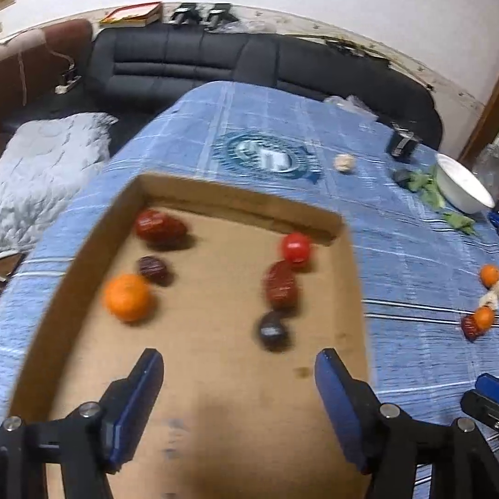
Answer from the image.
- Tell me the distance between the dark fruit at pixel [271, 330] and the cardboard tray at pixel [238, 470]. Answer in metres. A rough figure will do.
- Around 0.09 metres.
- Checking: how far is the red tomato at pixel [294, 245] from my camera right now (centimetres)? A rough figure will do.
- It's about 23 centimetres away.
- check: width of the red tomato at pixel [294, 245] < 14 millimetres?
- Nope.
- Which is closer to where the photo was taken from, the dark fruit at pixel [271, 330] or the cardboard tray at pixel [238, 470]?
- The cardboard tray is closest.
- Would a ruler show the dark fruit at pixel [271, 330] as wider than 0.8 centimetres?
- Yep.
